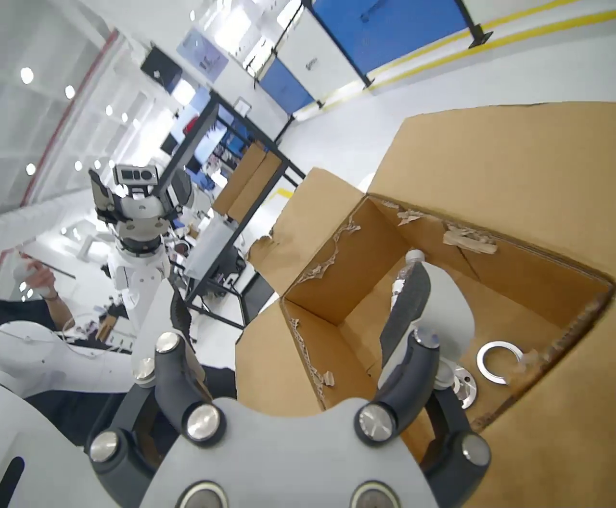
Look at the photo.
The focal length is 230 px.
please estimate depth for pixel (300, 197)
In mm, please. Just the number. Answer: 439
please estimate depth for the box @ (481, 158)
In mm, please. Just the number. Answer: 214
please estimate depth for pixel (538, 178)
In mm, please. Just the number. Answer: 167
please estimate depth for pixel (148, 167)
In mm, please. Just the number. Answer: 401
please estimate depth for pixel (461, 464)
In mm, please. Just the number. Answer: 67
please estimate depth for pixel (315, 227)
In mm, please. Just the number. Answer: 407
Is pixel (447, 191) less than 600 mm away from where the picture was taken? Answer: Yes
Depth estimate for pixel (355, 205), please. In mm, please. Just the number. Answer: 375
